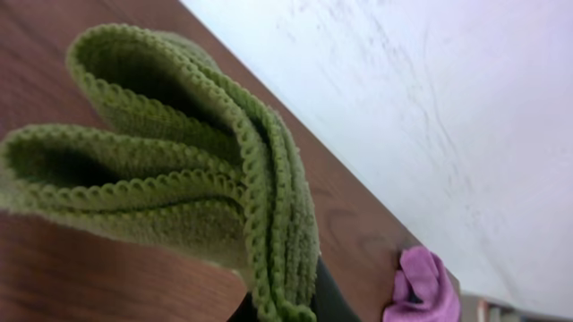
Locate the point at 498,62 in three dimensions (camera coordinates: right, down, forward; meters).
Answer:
(0.236, -0.113, 0.325)

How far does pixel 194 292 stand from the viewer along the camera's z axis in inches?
10.36

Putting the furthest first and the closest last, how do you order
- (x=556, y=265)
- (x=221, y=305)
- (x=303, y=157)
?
(x=556, y=265), (x=303, y=157), (x=221, y=305)

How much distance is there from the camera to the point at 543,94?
0.346 metres

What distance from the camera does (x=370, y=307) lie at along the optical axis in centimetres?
49.6

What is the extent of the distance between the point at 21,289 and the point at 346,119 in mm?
398

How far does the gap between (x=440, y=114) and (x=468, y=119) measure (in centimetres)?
3.9

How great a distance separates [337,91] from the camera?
407 millimetres

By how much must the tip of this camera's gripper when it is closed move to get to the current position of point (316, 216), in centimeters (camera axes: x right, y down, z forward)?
(4.0, 4.5, 32.4)

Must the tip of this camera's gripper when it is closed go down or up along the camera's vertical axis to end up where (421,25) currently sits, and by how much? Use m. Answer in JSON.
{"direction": "up", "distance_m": 0.181}

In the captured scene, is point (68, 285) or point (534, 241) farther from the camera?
point (534, 241)

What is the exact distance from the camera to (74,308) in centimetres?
19.6

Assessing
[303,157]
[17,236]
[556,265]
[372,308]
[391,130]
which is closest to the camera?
[17,236]

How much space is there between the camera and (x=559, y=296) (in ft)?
3.091

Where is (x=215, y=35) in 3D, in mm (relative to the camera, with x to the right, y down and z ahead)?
(-85, -145, 332)

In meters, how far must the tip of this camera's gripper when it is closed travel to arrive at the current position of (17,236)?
0.190

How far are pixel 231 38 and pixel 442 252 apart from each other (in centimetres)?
83.9

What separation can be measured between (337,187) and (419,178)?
0.606ft

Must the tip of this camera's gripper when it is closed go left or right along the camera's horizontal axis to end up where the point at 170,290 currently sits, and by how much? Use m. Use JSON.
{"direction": "left", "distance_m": 0.100}

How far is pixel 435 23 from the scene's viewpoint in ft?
1.004

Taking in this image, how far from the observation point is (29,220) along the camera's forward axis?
18.6cm

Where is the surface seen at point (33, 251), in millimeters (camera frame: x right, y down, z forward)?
(-165, 58, 185)

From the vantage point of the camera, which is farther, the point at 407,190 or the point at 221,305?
the point at 407,190

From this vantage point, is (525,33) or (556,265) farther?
(556,265)

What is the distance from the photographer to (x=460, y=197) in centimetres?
57.8

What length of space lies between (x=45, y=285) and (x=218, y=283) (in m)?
0.137

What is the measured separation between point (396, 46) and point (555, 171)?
1.154 ft
